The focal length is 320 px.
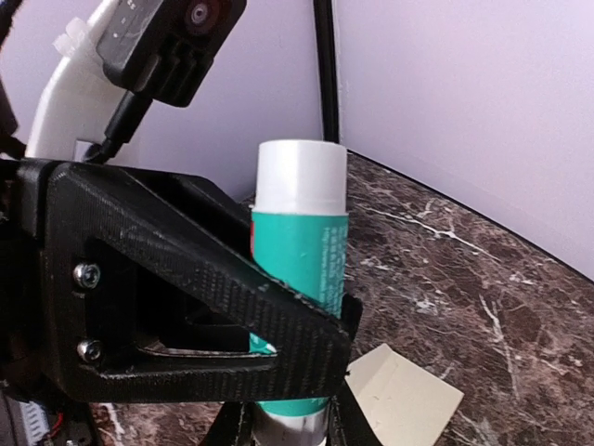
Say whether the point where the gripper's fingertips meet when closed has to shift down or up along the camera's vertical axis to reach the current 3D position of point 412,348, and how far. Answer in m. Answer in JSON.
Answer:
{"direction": "down", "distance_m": 0.109}

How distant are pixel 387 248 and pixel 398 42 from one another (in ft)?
1.275

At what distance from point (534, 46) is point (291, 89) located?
1.592 ft

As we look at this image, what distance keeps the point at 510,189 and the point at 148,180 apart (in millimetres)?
590

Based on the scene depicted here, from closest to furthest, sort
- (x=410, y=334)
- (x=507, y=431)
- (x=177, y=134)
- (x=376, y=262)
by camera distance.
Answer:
(x=507, y=431), (x=410, y=334), (x=376, y=262), (x=177, y=134)

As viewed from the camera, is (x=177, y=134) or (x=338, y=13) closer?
(x=177, y=134)

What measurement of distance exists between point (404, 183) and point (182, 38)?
0.609 meters

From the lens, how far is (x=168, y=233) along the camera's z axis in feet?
0.202

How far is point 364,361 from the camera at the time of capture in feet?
1.196

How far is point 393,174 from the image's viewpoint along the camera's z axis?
2.145 ft

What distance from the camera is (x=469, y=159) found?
52.3 cm

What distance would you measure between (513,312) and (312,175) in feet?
1.543

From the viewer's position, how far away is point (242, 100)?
0.580 m

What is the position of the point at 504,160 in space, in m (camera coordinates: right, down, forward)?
(0.380, -0.112, 0.465)

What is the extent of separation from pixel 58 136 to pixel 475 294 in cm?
50.2

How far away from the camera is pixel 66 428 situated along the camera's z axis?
0.296 meters

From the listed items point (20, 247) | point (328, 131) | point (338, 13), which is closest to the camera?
point (20, 247)

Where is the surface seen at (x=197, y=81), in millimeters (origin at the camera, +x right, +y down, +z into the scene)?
(-31, -48, 97)

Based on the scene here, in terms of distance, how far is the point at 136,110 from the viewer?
0.304 feet

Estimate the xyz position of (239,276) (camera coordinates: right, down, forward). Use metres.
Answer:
(-0.010, 0.010, 0.062)

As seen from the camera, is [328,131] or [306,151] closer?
[306,151]

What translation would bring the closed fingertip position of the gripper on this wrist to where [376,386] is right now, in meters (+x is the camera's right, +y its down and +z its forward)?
(0.105, 0.143, 0.244)

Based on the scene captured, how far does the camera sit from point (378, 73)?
593mm

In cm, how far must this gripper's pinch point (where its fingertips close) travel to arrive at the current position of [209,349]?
3.5

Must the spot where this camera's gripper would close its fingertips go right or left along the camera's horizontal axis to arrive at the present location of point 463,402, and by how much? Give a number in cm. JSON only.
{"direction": "right", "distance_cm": 21.0}

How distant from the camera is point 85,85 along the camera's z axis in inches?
3.25

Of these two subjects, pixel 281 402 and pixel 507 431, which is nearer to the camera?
pixel 281 402
